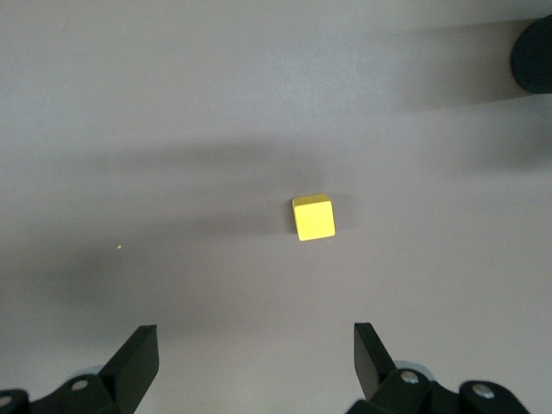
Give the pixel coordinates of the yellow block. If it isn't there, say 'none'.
(313, 216)
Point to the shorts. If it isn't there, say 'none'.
none
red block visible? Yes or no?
no
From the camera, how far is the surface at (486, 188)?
around 0.487 m
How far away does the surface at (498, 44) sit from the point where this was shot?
around 0.437 m
